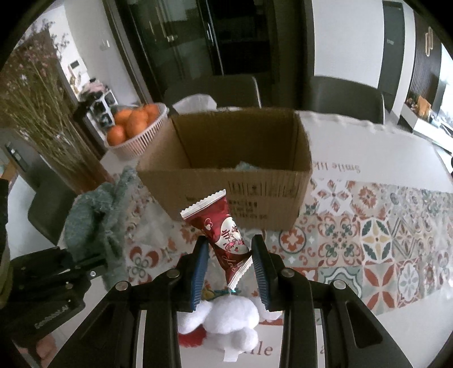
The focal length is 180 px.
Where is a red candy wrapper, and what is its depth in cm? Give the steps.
Pixel: (209, 215)
Edges: (201, 200), (243, 274)
Size in the image = √((243 − 201)² + (274 − 200)²) = 85 px
Real size ≈ 5.9 cm
Depth = focal length × real size ÷ size in the image = 180 × 5.9 ÷ 85 = 12.5 cm
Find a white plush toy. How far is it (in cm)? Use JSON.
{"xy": [228, 318], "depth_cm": 16.9}
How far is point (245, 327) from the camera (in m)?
0.17
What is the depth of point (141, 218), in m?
0.36
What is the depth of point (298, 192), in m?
0.19
